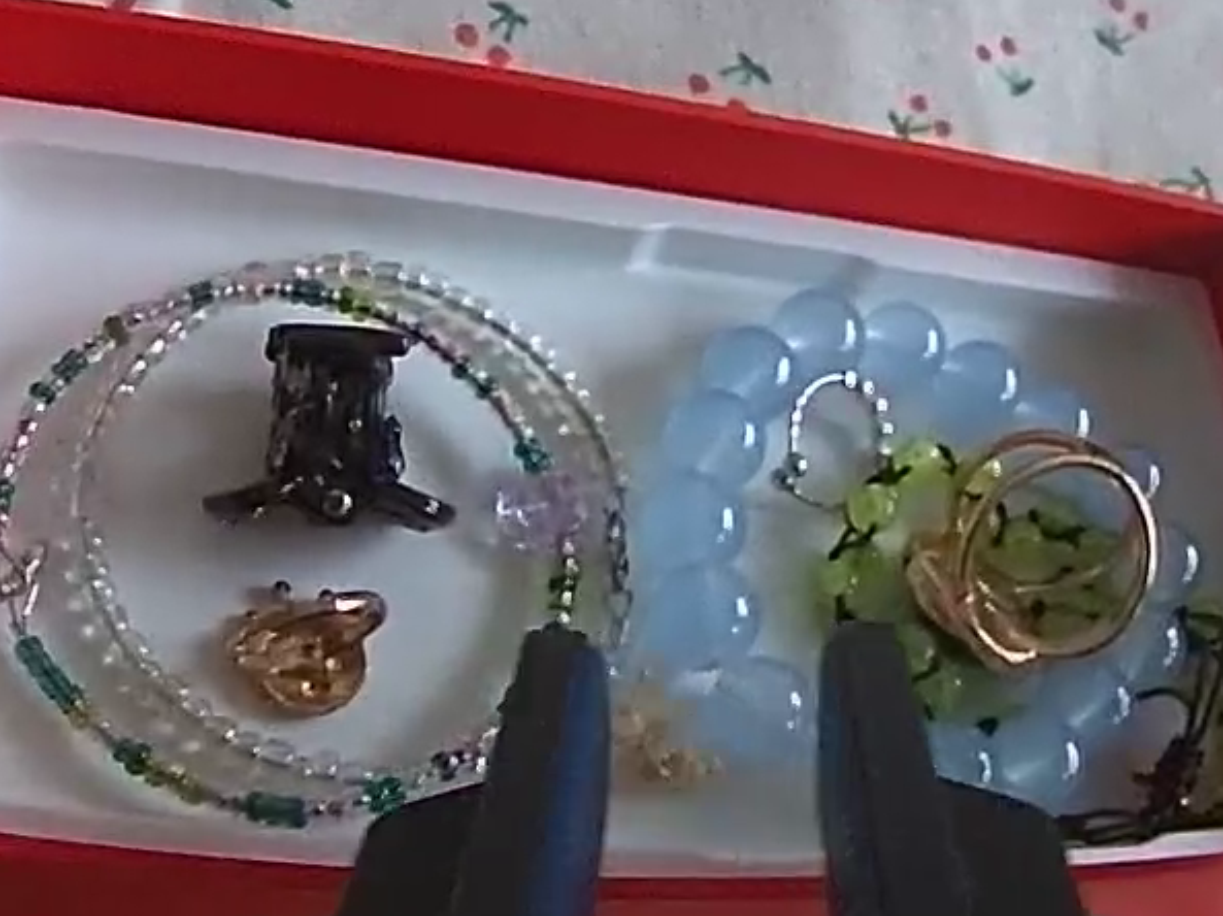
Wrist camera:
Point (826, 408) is 3.3 cm above the bed.
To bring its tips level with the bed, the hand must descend 6.0 cm.
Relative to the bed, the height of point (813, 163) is 4.5 cm.
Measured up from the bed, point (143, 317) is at 3.6 cm.
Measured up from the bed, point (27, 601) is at 3.4 cm.
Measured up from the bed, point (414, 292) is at 3.2 cm.
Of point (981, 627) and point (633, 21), point (633, 21) is lower.
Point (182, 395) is 3.3 cm above the bed.
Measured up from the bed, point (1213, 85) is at 0.0 cm.
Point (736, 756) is 3.3 cm above the bed.
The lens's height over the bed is 18.1 cm.
